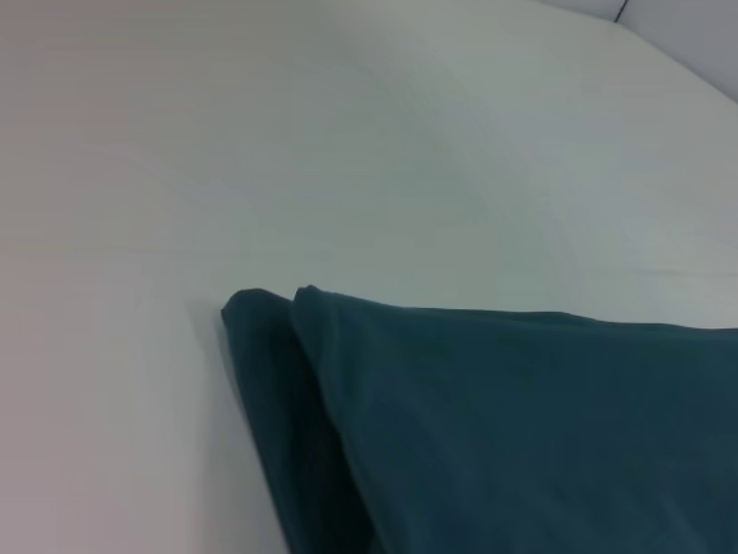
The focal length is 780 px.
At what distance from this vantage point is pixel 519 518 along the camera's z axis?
27.9 centimetres

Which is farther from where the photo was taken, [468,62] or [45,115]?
[468,62]

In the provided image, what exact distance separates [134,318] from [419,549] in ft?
0.45

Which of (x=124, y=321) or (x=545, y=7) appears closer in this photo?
(x=124, y=321)

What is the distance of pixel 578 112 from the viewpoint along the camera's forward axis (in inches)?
28.13

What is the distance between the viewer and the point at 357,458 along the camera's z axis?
272mm

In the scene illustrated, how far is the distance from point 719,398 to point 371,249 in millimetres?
188

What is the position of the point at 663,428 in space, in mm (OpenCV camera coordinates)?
(134, 69, 357)

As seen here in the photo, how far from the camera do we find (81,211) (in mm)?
341

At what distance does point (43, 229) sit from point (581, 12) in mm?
934

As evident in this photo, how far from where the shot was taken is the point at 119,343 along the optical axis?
286mm

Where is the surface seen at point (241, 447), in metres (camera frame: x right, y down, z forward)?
(-0.043, 0.058, 0.266)

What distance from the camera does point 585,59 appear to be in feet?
2.90

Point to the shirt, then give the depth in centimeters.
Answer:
(517, 458), 30.7 centimeters

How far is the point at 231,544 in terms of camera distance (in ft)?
0.78

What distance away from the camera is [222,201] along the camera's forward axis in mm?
386

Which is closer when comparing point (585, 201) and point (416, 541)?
point (416, 541)

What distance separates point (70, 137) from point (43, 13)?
15.0 centimetres
